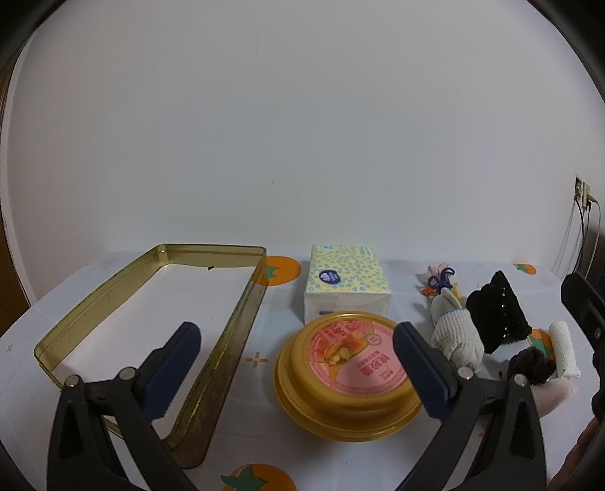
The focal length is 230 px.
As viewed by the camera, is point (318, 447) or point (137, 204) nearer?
point (318, 447)

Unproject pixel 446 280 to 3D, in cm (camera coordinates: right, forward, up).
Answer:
(21.5, 28.1, -3.3)

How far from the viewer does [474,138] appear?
0.29 m

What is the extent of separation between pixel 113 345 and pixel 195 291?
0.14 m

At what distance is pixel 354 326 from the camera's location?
6.95 inches

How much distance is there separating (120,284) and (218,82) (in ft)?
1.17

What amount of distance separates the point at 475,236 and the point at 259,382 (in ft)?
1.56

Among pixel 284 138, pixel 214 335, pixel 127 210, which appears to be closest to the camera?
pixel 214 335

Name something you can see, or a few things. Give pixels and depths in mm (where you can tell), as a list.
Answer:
- empty gold rectangular tin (151,298): 277 mm
- black sequinned cloth (497,317)
- dark purple scrunchie (529,365)
- white knit glove (455,334): 173 mm
- white foam net roll (563,353)
- pink label (347,377): 131 mm

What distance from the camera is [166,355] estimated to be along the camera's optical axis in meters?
0.07

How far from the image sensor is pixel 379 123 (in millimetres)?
312

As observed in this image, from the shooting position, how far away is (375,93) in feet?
0.95

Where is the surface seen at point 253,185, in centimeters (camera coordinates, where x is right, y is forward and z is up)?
(-7.3, 37.6, 12.4)

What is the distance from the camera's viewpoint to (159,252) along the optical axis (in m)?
0.34

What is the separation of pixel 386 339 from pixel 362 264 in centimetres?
12.3

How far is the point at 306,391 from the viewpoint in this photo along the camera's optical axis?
12.7cm

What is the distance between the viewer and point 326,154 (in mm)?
345

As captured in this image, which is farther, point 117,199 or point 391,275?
point 117,199
